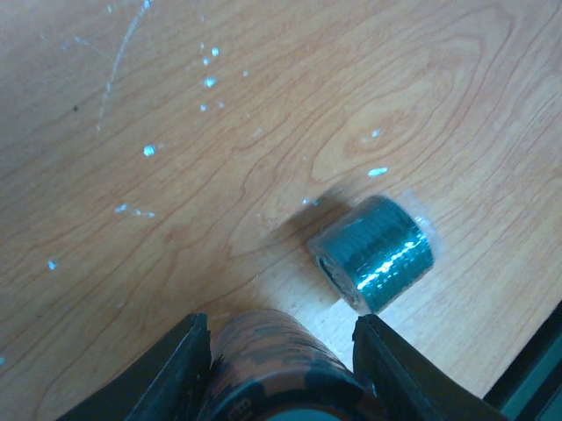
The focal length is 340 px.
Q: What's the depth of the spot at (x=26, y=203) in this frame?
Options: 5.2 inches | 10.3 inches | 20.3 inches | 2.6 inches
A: 5.2 inches
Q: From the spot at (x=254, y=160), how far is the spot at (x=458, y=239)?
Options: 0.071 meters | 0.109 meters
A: 0.109 meters
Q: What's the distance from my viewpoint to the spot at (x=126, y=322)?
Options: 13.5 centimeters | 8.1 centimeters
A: 13.5 centimeters
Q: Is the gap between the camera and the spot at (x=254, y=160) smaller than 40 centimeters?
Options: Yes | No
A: Yes
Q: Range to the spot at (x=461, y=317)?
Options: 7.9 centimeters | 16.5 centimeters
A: 16.5 centimeters
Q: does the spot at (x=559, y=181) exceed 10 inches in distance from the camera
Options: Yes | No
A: No
